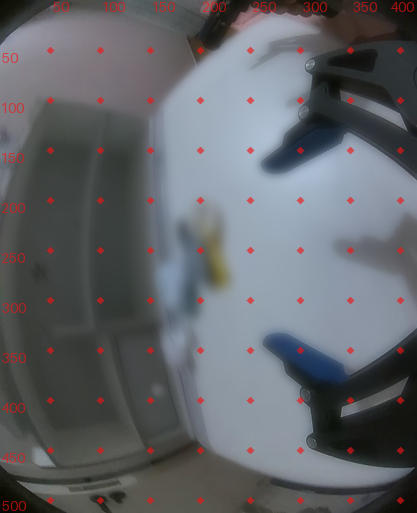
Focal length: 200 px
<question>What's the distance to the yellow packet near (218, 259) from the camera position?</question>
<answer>24.2 cm</answer>
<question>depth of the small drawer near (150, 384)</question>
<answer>27.9 cm</answer>
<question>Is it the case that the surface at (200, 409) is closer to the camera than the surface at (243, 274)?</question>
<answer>no</answer>
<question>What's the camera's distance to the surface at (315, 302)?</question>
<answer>15.7 cm</answer>
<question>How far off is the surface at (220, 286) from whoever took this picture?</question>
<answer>24.5 cm</answer>
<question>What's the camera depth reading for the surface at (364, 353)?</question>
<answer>11.4 cm</answer>
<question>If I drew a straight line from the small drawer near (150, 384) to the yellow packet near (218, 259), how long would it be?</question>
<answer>24.9 cm</answer>
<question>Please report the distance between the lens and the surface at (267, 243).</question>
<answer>19.9 cm</answer>
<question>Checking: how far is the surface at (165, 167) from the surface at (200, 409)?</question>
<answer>44.9 cm</answer>
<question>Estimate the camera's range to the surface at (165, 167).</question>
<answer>34.8 cm</answer>
